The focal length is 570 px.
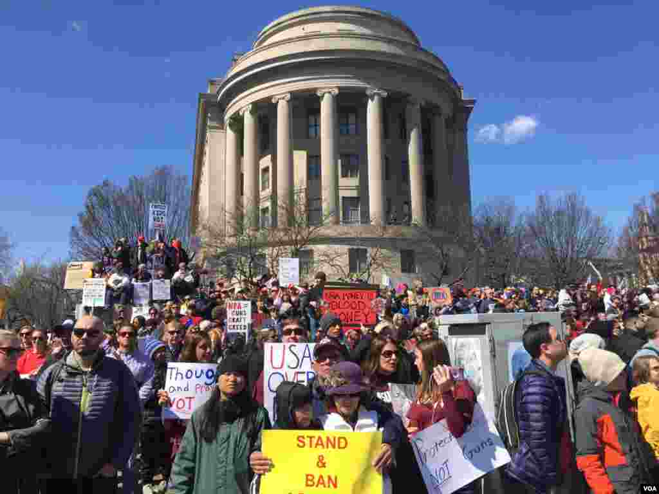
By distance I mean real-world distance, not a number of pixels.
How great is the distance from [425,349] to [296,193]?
41591 mm

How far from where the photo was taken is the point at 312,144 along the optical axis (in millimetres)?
54000

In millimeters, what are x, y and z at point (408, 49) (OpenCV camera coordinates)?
(7278, -18268, 52375)

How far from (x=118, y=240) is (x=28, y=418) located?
19.8 m

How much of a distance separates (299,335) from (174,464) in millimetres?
3498

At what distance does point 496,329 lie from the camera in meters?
8.10

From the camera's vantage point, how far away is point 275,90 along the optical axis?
51.7 meters

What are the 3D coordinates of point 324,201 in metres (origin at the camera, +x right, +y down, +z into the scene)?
(-0.41, -3.84, 48.03)

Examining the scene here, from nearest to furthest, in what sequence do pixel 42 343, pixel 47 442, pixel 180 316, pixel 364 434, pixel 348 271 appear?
pixel 364 434 < pixel 47 442 < pixel 42 343 < pixel 180 316 < pixel 348 271

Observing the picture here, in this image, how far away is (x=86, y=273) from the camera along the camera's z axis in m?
24.8

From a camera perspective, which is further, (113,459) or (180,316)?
(180,316)

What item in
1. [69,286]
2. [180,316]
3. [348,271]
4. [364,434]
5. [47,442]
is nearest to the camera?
[364,434]

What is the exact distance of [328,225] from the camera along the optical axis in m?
47.9

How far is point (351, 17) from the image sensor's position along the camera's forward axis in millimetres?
54094

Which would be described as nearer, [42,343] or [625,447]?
[625,447]

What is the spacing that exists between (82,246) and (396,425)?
54.0 metres

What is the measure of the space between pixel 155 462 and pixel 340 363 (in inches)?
215

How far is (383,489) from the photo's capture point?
3998mm

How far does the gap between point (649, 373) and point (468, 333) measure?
3283 mm

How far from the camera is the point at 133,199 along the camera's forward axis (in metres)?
53.8

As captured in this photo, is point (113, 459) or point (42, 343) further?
point (42, 343)

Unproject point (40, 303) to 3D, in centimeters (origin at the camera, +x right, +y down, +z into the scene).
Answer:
(-3222, 627, 6319)

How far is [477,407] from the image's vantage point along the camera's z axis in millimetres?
4762
